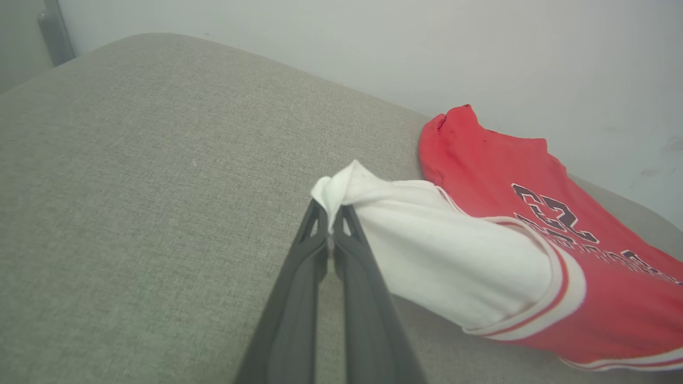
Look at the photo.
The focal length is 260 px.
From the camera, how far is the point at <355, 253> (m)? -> 0.076 meters
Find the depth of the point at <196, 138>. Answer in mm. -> 228 millimeters
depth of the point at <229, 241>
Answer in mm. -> 175 millimeters
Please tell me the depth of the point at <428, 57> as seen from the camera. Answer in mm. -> 514 millimeters
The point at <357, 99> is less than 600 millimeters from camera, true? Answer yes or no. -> Yes
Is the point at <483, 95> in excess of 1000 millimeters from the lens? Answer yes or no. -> No
